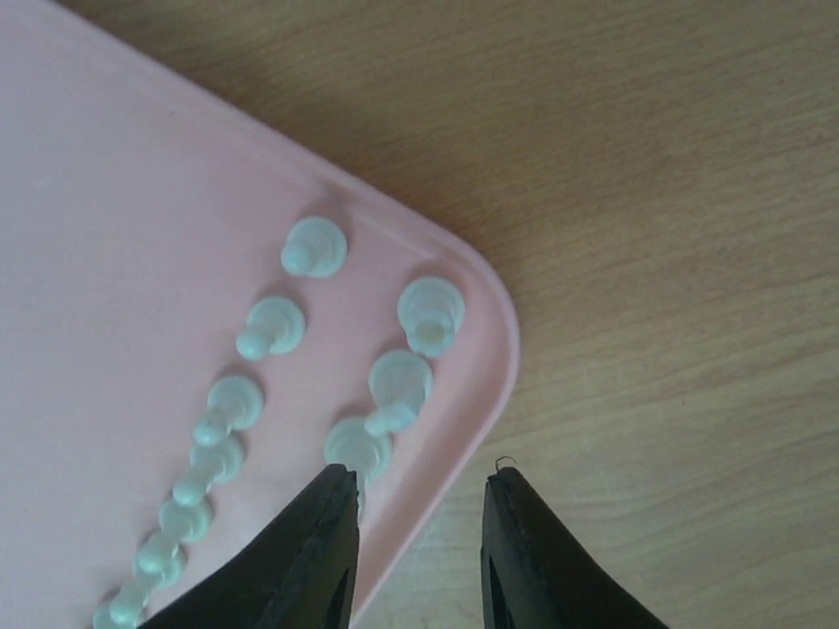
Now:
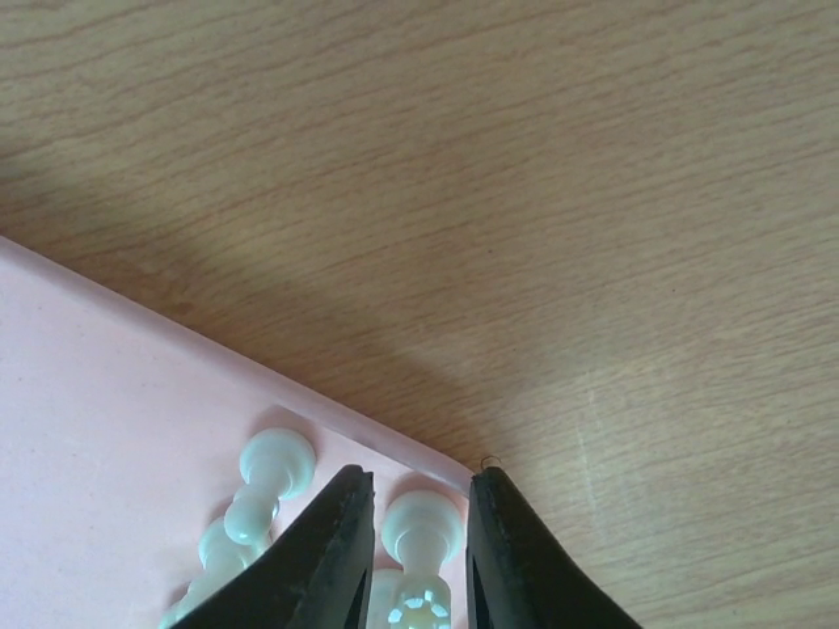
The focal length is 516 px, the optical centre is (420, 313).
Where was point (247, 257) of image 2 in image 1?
[302, 76]
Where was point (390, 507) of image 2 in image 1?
[407, 279]
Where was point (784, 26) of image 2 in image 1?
out of view
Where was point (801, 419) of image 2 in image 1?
[735, 226]
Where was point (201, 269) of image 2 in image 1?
[265, 85]
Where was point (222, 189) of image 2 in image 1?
[286, 18]
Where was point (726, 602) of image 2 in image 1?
[677, 391]
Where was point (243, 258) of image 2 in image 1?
[299, 77]
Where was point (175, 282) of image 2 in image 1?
[243, 96]
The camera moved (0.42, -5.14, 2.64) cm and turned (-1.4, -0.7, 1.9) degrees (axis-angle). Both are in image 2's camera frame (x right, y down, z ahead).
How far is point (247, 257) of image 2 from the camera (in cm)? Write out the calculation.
Same point in image 1: (302, 76)
Lens distortion: small
Without the rotation = (302, 76) rotated by (1.4, 0.7, -1.9) degrees = (299, 65)
Disparity in y = 65 - 257 = -192 px
Pixels from centre = 65 - 313 = -248 px
Depth = (focal length × move down - pixels from centre × move ahead) / disparity = (516 × (-5.14) - (-248) × 2.64) / (-192) = (-2652.24 - (-654.72)) / (-192) = -1997.52 / (-192) = 10.4 cm
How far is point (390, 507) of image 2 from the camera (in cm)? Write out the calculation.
Same point in image 1: (407, 279)
Lens distortion: small
Without the rotation = (407, 279) rotated by (1.4, 0.7, -1.9) degrees = (412, 267)
Disparity in y = 267 - 507 = -240 px
Pixels from centre = 267 - 313 = -46 px
Depth = (focal length × move down - pixels from centre × move ahead) / disparity = (516 × (-5.14) - (-46) × 2.64) / (-240) = (-2652.24 - (-121.44)) / (-240) = -2530.8 / (-240) = 10.5 cm
